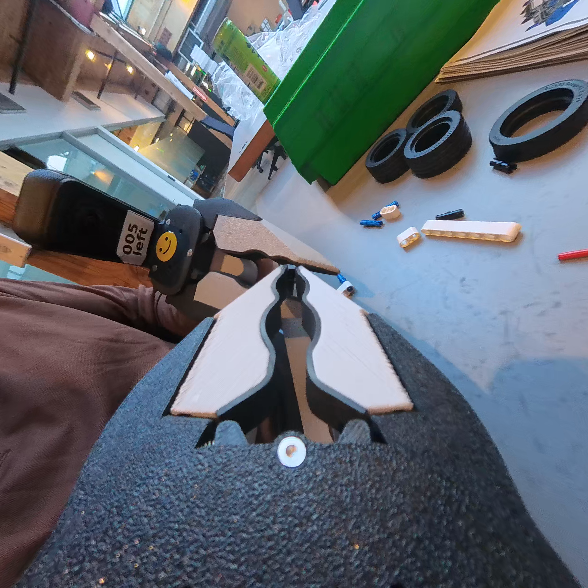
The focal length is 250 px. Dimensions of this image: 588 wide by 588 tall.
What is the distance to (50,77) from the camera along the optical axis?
12.061 feet

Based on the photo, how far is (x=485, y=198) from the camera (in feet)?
0.515

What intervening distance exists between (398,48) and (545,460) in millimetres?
332

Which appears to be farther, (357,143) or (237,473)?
(357,143)

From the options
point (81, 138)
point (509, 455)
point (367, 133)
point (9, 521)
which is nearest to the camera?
point (509, 455)

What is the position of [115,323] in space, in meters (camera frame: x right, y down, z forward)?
(-0.244, 0.040, 0.337)

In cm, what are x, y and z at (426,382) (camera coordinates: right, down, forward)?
(3.8, 2.5, 7.1)

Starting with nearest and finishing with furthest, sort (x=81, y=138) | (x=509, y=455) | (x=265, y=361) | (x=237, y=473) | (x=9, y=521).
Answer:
1. (x=237, y=473)
2. (x=265, y=361)
3. (x=509, y=455)
4. (x=9, y=521)
5. (x=81, y=138)

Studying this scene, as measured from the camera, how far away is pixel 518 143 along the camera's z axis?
0.466ft

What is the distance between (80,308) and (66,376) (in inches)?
4.57

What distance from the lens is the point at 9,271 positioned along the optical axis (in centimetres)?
228.0

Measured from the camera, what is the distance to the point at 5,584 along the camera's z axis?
165 millimetres

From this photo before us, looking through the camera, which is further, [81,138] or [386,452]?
[81,138]

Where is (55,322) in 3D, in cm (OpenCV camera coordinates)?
(-29.3, 3.5, 30.3)

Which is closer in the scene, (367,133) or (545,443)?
(545,443)

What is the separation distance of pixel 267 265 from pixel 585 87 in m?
0.213

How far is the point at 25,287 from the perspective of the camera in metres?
0.328

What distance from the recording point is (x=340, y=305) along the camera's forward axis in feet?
0.337

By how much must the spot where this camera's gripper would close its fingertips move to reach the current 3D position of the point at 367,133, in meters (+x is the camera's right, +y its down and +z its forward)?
(0.086, -0.172, 0.132)

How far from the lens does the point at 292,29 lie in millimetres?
574

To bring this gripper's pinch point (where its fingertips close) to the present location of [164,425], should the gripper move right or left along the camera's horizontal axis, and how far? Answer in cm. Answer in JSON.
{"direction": "left", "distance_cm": 3.1}

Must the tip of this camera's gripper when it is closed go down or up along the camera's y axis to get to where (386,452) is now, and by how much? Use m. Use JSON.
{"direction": "down", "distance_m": 0.047}

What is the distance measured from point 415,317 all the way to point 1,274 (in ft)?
11.529

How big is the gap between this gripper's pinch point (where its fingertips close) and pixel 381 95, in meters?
0.243

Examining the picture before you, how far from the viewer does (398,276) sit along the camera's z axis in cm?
18.0

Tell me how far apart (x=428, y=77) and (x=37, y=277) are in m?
3.285

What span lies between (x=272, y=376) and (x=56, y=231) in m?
0.154
